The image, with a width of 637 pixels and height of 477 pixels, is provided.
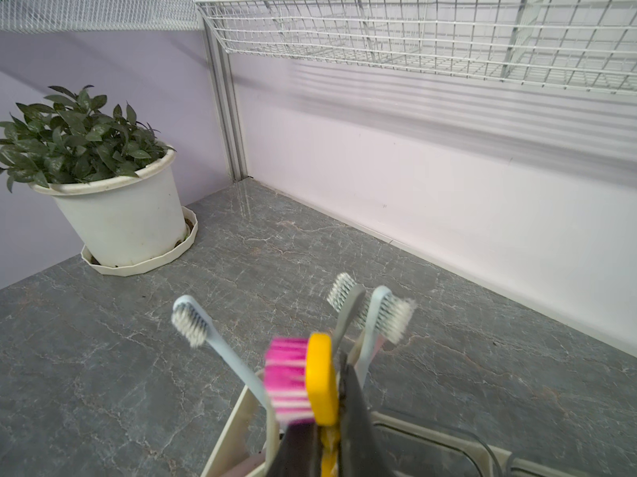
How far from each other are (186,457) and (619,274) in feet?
1.569

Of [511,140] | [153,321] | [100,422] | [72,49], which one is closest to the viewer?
[100,422]

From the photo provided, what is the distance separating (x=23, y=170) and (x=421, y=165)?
48.4 centimetres

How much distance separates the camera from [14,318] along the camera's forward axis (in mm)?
352

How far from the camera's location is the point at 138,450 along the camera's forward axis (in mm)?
245

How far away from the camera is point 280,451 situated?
0.216 feet

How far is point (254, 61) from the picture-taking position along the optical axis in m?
0.499

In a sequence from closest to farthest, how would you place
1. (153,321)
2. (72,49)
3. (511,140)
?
(511,140), (153,321), (72,49)

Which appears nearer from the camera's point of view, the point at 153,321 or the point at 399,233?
the point at 153,321

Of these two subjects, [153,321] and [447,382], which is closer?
[447,382]

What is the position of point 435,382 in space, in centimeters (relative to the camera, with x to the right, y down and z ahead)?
(12.5, 14.2, 28.3)

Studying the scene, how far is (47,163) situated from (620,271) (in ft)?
2.138

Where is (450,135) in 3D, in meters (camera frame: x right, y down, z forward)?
(0.174, -0.127, 0.345)

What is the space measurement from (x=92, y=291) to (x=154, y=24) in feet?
1.123

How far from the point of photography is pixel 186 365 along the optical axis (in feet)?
0.988

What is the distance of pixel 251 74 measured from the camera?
51.8 centimetres

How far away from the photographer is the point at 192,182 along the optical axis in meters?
0.599

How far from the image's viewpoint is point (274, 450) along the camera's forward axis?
112 mm

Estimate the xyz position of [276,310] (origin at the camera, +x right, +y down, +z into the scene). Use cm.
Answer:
(-5.4, 8.8, 35.6)

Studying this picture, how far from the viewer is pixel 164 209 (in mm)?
394

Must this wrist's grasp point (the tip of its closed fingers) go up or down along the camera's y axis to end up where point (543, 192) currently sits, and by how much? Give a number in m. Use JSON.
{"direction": "up", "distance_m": 0.099}

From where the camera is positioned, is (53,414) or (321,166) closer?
(53,414)

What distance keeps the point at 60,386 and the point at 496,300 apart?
520 millimetres

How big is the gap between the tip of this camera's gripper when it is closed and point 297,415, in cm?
2.9

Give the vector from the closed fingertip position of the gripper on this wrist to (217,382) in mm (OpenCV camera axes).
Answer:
(-109, 93, 191)

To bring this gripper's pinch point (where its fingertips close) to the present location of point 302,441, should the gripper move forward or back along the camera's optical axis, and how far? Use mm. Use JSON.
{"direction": "back", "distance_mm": 30}

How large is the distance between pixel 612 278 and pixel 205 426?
0.461 meters
